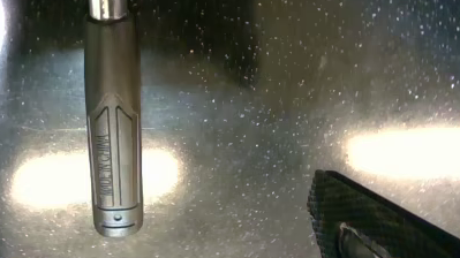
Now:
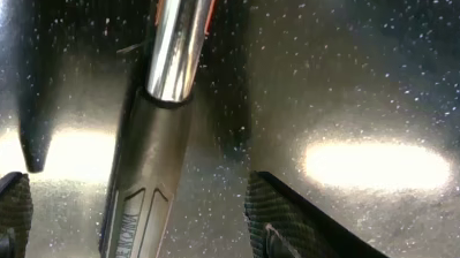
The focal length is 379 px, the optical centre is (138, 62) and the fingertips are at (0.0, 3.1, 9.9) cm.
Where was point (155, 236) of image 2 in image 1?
[130, 156]
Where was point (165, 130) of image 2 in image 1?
[111, 44]
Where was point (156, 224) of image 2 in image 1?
[127, 145]
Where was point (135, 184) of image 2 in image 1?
[99, 105]
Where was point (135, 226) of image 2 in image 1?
[109, 147]
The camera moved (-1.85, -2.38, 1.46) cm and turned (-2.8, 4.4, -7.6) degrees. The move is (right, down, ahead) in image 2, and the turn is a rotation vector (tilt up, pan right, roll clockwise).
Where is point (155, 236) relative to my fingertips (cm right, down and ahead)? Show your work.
In image 1: (130, 156)
Lens distortion: small
Without the rotation = (130, 156) rotated by (2.8, -4.4, 7.6) degrees = (90, 133)
Shift in y = 133 - 236 = -103 px
Pixels from centre = 133 - 62 = 71 px
Depth = (focal length * move down - pixels from centre * move ahead) / shift = (379 * (-2.38) - 71 * 1.46) / (-103) = (-902.02 - 103.66) / (-103) = -1005.68 / (-103) = 9.8 cm
Right of the camera = (x - centre x) * depth / focal length = (155 - 138) * 9.8 / 379 = 0.4 cm
Down from the camera = (y - centre y) * depth / focal length = (236 - 62) * 9.8 / 379 = 4.5 cm
From the fingertips = (right, down, depth) - fingertips = (0.4, 4.5, 9.8) - (0.0, 3.1, 9.9) = (0.4, 1.4, -0.1) cm
Between the fingers? maybe
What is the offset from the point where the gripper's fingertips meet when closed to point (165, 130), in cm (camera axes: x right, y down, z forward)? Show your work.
In image 1: (111, 44)
Lens distortion: small
Without the rotation = (111, 44) rotated by (2.8, -4.4, 7.6) degrees = (85, 20)
Shift in y = 20 - 130 = -110 px
Pixels from centre = 20 - 62 = -42 px
Depth = (focal length * move down - pixels from centre * move ahead) / shift = (379 * (-2.38) - (-42) * 1.46) / (-110) = (-902.02 - (-61.32)) / (-110) = -840.7 / (-110) = 7.6 cm
Right of the camera = (x - centre x) * depth / focal length = (165 - 138) * 7.6 / 379 = 0.5 cm
Down from the camera = (y - centre y) * depth / focal length = (130 - 62) * 7.6 / 379 = 1.4 cm
From the fingertips = (right, down, depth) - fingertips = (0.5, 1.4, 7.6) - (0.0, 3.1, 9.9) = (0.5, -1.7, -2.3) cm
Between the fingers? no
